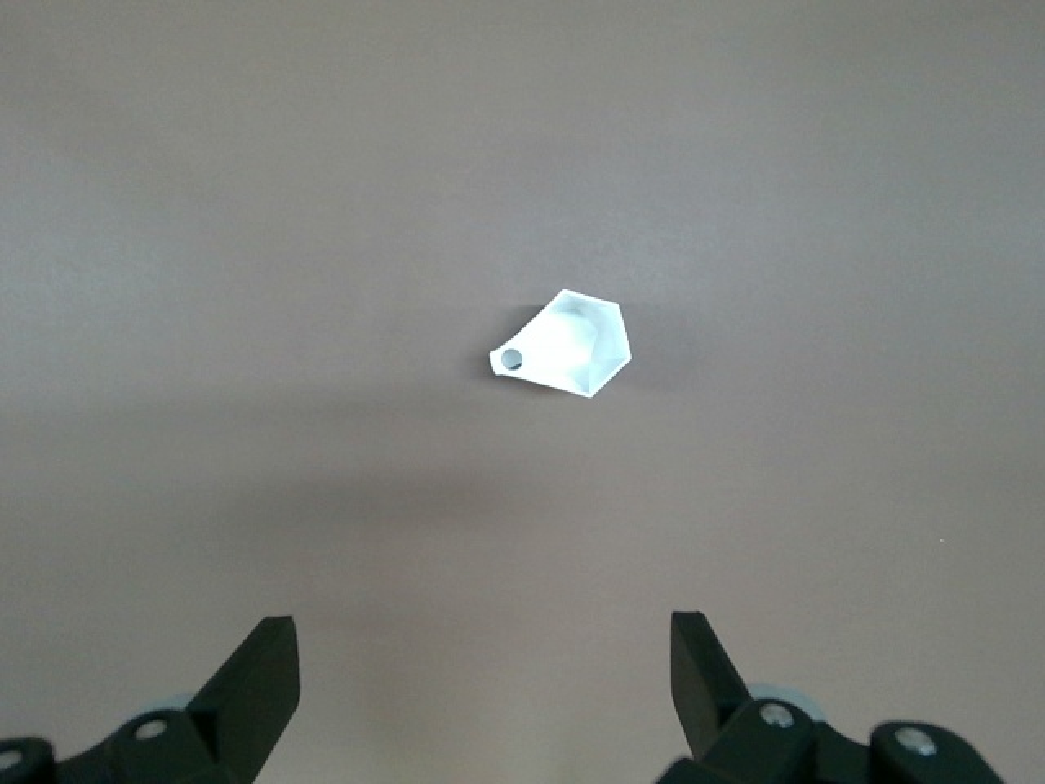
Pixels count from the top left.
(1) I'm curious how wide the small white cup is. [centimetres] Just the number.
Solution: 9.5
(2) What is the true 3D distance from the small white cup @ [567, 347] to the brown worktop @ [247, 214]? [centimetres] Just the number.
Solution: 31.8
